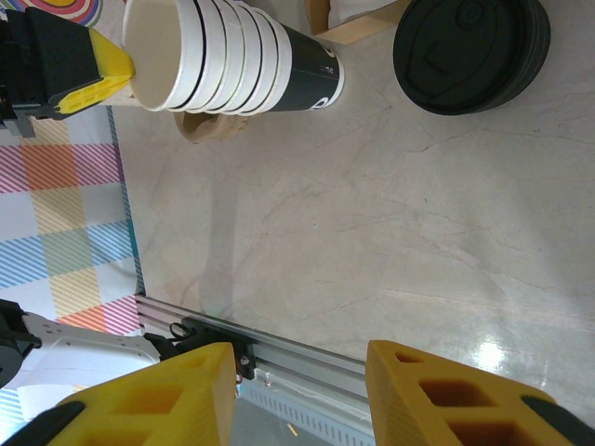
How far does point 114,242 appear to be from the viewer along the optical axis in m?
0.824

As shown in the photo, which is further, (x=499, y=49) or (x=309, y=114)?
(x=309, y=114)

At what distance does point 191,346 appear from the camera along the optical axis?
0.587m

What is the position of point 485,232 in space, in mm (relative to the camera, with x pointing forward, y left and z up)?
(313, -166, -7)

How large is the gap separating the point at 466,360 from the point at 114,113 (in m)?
0.766

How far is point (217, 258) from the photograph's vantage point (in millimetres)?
596

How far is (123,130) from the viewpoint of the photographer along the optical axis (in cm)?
74.6

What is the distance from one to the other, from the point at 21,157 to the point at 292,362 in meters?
0.637

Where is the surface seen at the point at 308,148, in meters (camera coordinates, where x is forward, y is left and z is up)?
(0.428, -0.018, 0.089)

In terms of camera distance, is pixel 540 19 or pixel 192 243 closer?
pixel 540 19

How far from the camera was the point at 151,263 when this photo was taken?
77.1cm

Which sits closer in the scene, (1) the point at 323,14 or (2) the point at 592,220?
(2) the point at 592,220

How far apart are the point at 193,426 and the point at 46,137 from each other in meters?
0.844

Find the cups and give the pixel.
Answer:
(233, 56)

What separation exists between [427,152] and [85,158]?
28.54 inches

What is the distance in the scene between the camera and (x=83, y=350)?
1.345 ft

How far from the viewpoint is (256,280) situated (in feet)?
1.770

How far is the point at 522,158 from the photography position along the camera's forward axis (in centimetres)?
28.5
